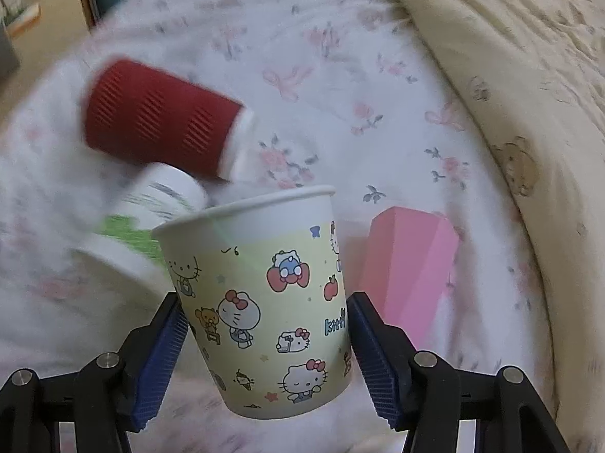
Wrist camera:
**Scanning the photo bottom row first and moving up, which gets encountered later, the pink block at x=412, y=245 or the ribbed red cup at x=143, y=116?**
the ribbed red cup

**If the photo were rotated 180 degrees, which side of the ribbed red cup at x=143, y=116 would the pink block at x=412, y=245 be on, left or right?**
left

**Counting pixel columns from the left edge, does the pale yellow cartoon-cat cup at x=254, y=269 sit in a higher-numbered column than the pink block at x=412, y=245?**
no

**Using screen coordinates where y increases downward, is the dy needed to move a cursor from the ribbed red cup at x=143, y=116 to the pale yellow cartoon-cat cup at x=254, y=269 positive or negative?**
positive

